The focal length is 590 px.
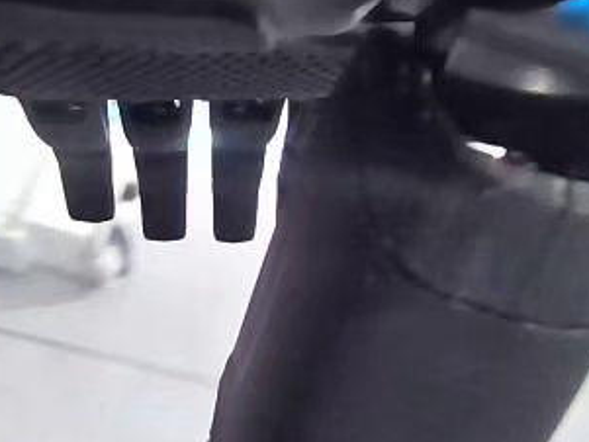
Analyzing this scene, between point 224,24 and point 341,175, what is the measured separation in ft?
0.061

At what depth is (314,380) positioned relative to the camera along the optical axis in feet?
0.224

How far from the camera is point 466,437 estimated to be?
0.223ft

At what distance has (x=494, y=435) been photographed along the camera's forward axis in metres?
0.068

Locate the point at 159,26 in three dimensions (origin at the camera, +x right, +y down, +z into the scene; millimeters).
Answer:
(-13, -19, 59)

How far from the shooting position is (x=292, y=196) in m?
0.066

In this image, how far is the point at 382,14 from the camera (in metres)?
0.060

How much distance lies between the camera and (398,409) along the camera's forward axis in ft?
0.218

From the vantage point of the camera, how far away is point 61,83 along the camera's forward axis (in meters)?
0.074

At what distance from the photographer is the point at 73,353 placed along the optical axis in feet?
3.413

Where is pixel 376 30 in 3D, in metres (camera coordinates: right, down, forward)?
(0.008, -0.019, 0.064)

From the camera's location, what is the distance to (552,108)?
6.0 cm

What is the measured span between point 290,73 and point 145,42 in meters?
0.019

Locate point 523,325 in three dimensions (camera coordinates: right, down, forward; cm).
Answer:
(2.3, 1.1, 6.0)

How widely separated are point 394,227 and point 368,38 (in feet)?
0.067

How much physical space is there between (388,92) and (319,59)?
0.041ft
